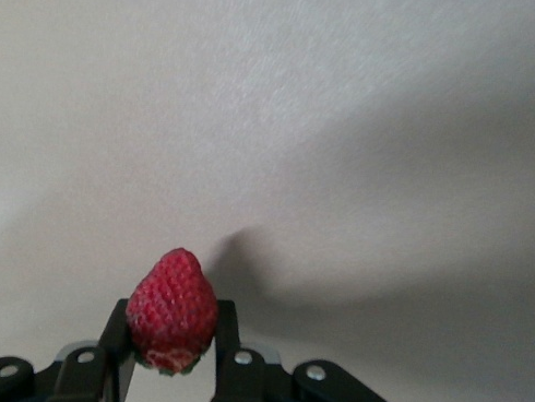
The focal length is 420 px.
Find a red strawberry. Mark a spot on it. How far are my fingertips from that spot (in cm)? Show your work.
Where the fingertips would meet: pixel (178, 326), depth ≈ 16.4 cm
Red strawberry: pixel (173, 306), depth ≈ 12.6 cm
Forward = object depth − fingertip depth = 12.6 − 16.4 = -3.8 cm
Right of the fingertips ≈ 0.1 cm
Down from the fingertips ≈ -2.0 cm
Total distance = √(forward² + right² + down²) = √((-3.8)² + 0.1² + (-2.0)²) = 4.3 cm
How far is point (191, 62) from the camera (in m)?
0.168
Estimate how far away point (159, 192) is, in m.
0.185
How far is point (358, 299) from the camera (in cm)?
15.4
